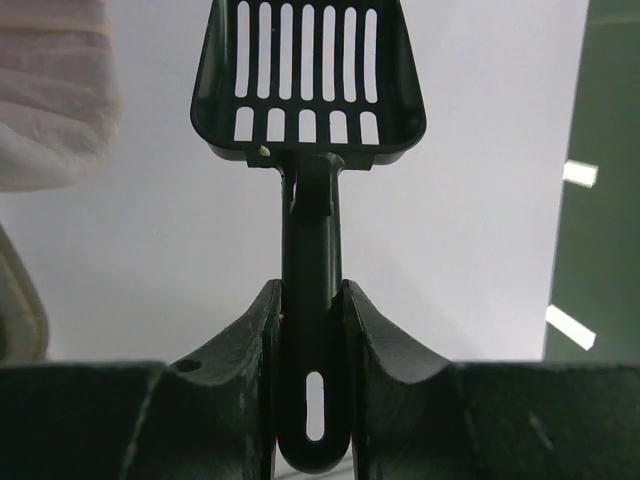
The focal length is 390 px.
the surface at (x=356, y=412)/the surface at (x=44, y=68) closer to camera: the surface at (x=356, y=412)
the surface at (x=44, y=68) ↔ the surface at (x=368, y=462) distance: 26 centimeters
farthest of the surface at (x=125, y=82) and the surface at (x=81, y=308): the surface at (x=81, y=308)
